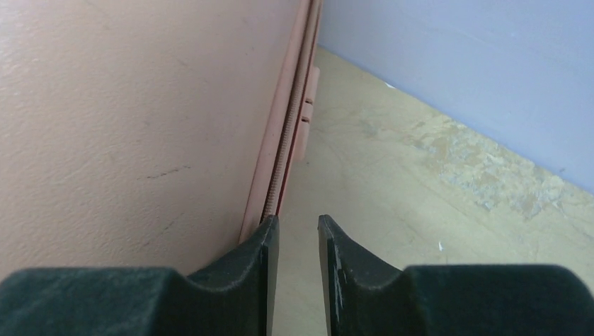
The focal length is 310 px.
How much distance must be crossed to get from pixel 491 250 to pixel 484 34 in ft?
0.635

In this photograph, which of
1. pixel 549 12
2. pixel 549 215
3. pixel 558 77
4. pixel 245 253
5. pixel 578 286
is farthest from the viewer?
pixel 549 215

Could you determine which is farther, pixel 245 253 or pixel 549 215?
pixel 549 215

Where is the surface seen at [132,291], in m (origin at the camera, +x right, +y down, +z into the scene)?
(-0.018, 0.013, 0.033)

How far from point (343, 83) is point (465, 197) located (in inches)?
6.98

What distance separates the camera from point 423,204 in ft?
0.964

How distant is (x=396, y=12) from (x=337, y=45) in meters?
0.085

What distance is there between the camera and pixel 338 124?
32.6cm

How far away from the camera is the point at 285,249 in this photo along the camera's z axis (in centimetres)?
26.8

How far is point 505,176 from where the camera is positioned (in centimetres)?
31.2

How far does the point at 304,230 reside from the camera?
27.6 centimetres

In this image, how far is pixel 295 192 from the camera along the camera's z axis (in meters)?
0.290

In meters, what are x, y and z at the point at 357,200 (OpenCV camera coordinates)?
(0.058, 0.031, 0.291)

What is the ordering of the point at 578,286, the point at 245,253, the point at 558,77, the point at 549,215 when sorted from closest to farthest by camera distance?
1. the point at 578,286
2. the point at 245,253
3. the point at 558,77
4. the point at 549,215

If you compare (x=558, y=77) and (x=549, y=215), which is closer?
(x=558, y=77)

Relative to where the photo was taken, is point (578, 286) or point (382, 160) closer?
point (578, 286)

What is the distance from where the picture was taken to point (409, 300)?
0.036 metres

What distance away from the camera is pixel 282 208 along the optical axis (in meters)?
0.283

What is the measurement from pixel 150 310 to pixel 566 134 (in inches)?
14.59

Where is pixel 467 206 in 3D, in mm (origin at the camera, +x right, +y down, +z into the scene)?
(167, 37, 296)

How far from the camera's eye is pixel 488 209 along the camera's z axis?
0.970 ft

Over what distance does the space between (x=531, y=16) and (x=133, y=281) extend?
12.09 inches

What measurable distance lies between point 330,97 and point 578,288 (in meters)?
0.320
